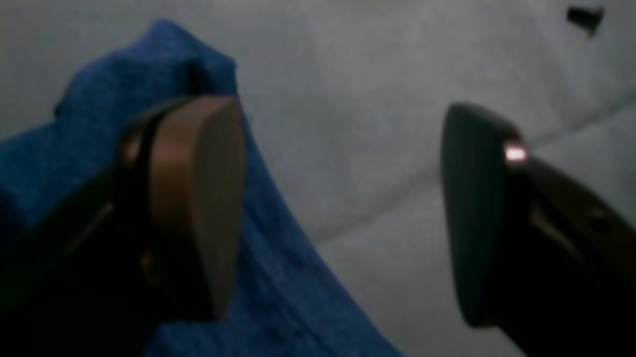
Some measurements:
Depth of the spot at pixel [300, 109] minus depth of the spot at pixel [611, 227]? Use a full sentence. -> The depth of the spot at pixel [300, 109] exceeds that of the spot at pixel [611, 227] by 144 millimeters.
